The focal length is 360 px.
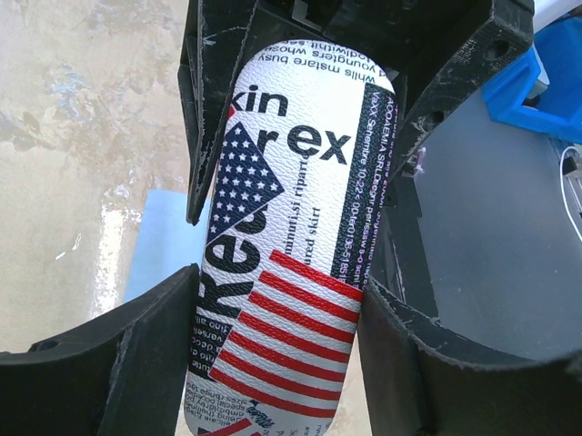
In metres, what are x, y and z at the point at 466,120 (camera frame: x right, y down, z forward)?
(0.315, -0.186, 0.651)

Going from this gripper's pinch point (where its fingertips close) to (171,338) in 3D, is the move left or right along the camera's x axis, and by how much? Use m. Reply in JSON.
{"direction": "left", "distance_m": 0.031}

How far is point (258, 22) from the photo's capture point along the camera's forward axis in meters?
0.14

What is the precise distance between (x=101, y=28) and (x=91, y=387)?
521mm

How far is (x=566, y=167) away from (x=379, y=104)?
2.574 feet

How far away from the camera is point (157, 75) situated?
45.6 centimetres

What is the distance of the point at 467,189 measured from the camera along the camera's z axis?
579 mm

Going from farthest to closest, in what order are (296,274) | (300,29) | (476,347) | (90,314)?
1. (90,314)
2. (300,29)
3. (296,274)
4. (476,347)

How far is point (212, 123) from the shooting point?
133 mm

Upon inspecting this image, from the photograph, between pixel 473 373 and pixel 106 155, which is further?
pixel 106 155

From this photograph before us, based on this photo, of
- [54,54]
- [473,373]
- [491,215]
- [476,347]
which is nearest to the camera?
[473,373]

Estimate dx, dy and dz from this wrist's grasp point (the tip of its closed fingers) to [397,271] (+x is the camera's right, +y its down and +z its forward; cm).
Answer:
(14.2, 4.2, 32.0)

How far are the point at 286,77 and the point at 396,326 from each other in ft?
0.28

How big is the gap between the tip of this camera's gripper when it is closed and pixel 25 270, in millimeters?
300

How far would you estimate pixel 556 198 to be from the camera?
2.190 ft

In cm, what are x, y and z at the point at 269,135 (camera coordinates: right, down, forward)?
(-0.9, -2.8, 11.8)

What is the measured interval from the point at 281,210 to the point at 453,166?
0.55 m

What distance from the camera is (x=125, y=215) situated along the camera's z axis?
0.38 meters

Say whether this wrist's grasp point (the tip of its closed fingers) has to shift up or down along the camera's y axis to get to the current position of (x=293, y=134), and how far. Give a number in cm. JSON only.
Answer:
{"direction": "up", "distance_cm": 5.3}

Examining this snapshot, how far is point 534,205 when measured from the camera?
0.63m

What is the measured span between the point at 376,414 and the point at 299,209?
0.223ft

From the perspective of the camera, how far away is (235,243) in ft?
0.40

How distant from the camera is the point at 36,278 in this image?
1.063 feet

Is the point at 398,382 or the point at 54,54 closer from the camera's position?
the point at 398,382

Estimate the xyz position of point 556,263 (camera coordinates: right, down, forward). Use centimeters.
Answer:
(43.9, 7.3, 59.4)

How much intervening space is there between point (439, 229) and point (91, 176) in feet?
1.50

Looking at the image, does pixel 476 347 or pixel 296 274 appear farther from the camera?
pixel 296 274
